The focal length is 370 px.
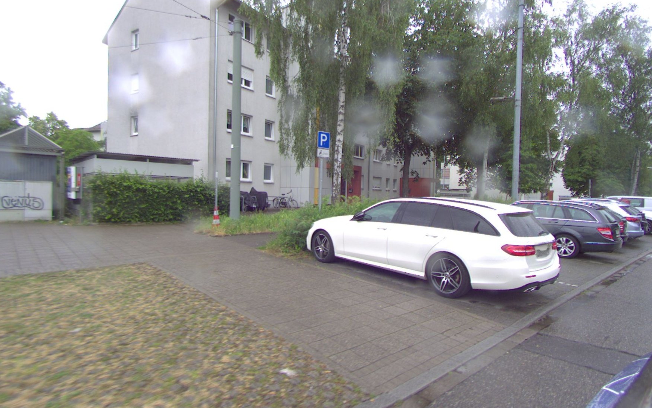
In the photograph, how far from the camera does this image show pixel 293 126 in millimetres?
13437

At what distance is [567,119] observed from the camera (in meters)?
28.4

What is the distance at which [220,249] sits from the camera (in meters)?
8.47

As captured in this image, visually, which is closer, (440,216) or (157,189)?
(440,216)

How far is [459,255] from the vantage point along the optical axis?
560 cm

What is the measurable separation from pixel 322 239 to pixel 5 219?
11668 mm

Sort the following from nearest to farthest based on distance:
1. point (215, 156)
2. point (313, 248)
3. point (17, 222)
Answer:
1. point (313, 248)
2. point (17, 222)
3. point (215, 156)

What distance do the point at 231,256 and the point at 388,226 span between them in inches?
133

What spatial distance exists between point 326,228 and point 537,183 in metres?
52.6

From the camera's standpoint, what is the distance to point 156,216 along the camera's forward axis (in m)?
13.2

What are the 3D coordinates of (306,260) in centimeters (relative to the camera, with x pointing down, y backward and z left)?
(116, -782, 41)

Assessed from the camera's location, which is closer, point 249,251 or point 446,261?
point 446,261

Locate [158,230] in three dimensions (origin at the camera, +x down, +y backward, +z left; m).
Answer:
(0.79, -11.15, 5.10)

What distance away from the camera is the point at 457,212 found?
230 inches

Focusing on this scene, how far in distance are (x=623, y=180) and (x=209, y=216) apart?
71.1 meters

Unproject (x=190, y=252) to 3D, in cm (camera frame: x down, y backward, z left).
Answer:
(100, -800, 295)

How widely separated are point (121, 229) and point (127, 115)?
622 inches

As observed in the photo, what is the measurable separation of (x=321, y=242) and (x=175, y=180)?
911cm

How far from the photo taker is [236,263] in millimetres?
7082

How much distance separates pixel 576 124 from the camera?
2862cm

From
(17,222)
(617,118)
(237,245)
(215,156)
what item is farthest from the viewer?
(617,118)

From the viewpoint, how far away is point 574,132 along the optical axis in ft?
109

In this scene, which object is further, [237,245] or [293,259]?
[237,245]
